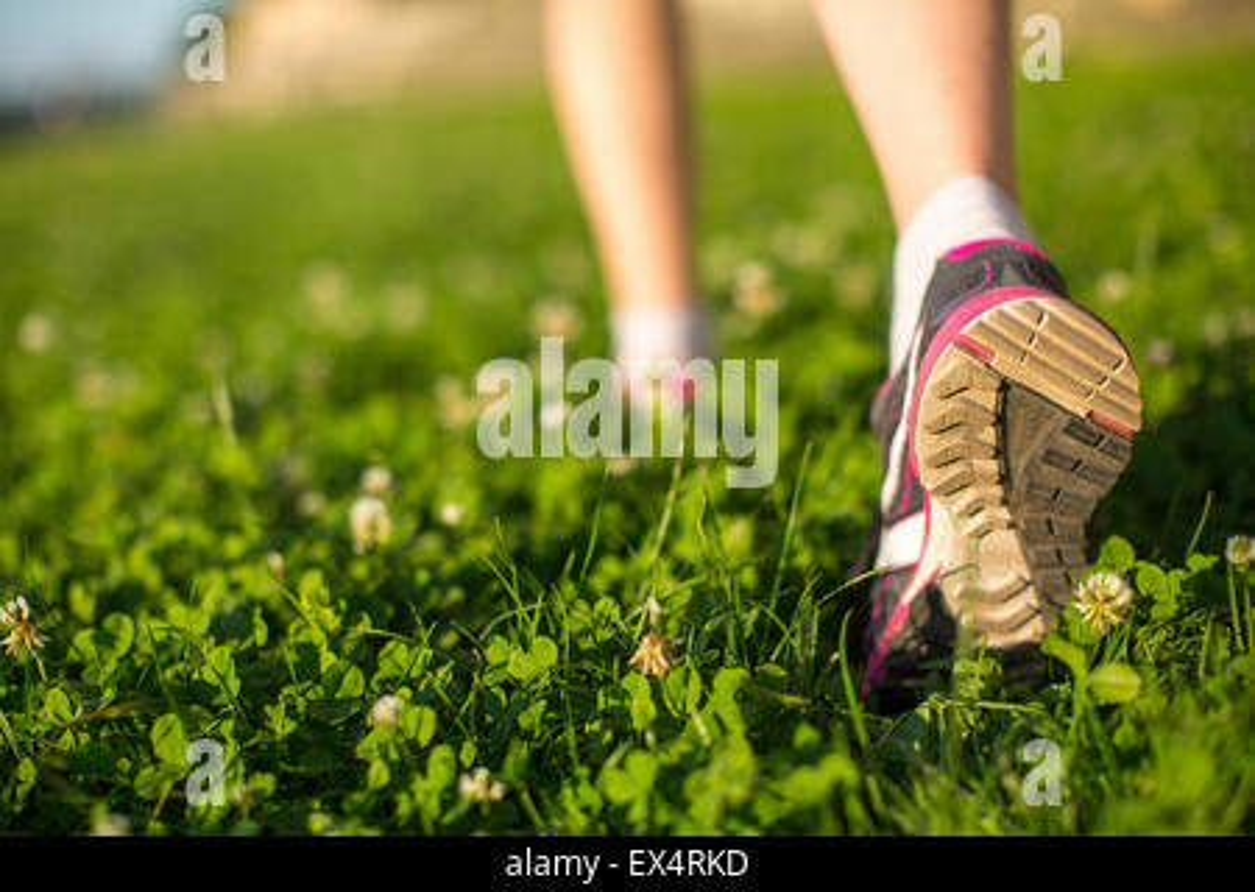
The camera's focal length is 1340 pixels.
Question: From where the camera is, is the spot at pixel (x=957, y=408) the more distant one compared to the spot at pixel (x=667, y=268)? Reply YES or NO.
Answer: NO.

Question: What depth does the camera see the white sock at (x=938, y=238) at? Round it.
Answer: Around 0.53 m.

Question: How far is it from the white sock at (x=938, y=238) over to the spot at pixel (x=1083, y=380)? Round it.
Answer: Around 0.09 m.

